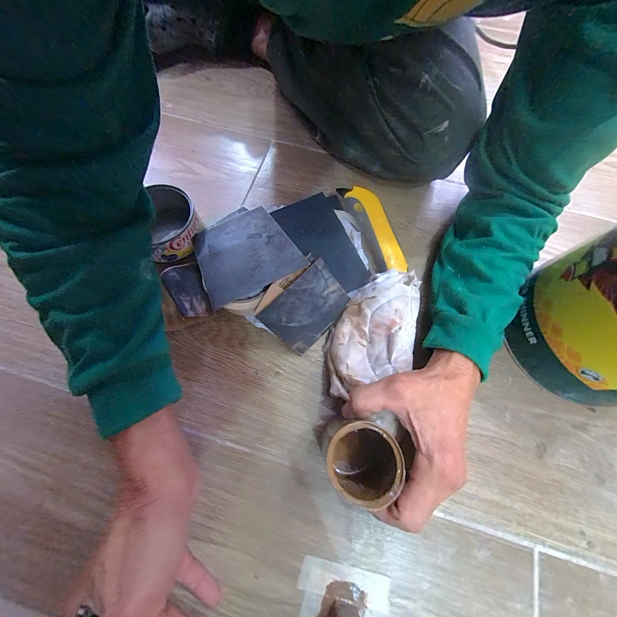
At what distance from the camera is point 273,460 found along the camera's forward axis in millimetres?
254

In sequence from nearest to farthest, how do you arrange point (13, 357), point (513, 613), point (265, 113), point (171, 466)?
point (171, 466), point (513, 613), point (13, 357), point (265, 113)

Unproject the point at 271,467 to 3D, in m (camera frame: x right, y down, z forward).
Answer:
(-0.036, 0.155, 0.253)

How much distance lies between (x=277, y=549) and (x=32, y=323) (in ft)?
1.17

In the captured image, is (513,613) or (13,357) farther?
(13,357)

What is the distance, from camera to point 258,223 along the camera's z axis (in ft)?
0.99

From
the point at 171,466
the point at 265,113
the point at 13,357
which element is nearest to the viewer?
the point at 171,466

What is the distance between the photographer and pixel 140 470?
0.568ft

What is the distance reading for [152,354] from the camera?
0.675 feet

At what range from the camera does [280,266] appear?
283 millimetres

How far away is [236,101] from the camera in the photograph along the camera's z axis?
0.42 m

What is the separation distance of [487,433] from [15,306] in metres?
0.55

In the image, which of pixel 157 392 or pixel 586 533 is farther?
pixel 586 533

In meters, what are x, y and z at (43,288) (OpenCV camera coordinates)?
(-0.182, -0.014, 0.177)

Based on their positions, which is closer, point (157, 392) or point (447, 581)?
point (157, 392)

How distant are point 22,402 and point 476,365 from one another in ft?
1.45

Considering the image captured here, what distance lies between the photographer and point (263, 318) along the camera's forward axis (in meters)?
0.26

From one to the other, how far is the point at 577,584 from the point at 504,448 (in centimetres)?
11.6

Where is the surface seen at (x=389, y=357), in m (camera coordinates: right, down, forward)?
(0.080, 0.048, 0.255)

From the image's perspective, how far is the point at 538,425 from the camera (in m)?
0.27

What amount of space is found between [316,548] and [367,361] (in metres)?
0.17

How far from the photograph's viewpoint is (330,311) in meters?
0.29

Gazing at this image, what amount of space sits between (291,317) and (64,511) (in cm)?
27.1
